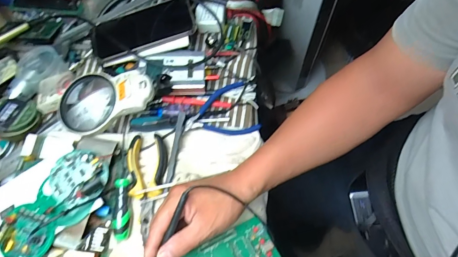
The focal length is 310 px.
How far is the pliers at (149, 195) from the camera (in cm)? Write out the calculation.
Edges: (142, 139), (142, 239)
True span parallel to the image plane ~ 13.7 cm
Span in the image = 239 - 139 = 100 px
Depth = focal length * true span / span in the image = 310 * 13.7 / 100 = 42.5 cm
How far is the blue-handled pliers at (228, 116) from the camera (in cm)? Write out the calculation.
Edges: (185, 125), (261, 125)
True span parallel to the image plane ~ 11.3 cm
Span in the image = 261 - 185 = 76 px
Depth = focal length * true span / span in the image = 310 * 11.3 / 76 = 46.1 cm
